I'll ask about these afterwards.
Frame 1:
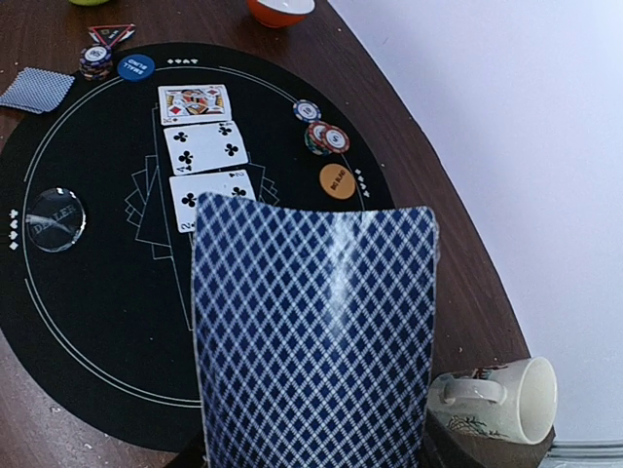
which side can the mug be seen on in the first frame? right
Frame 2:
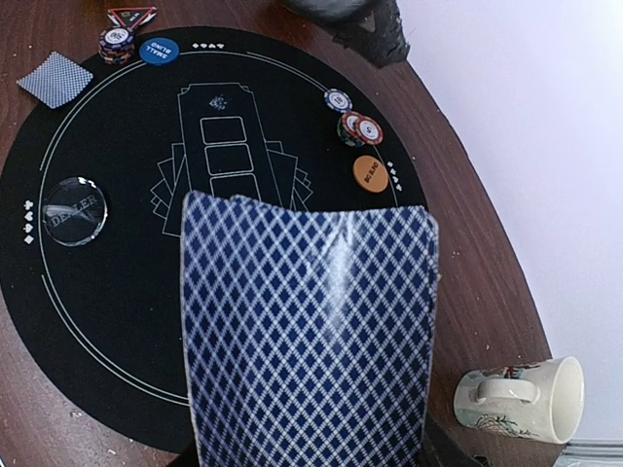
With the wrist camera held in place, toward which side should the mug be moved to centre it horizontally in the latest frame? left
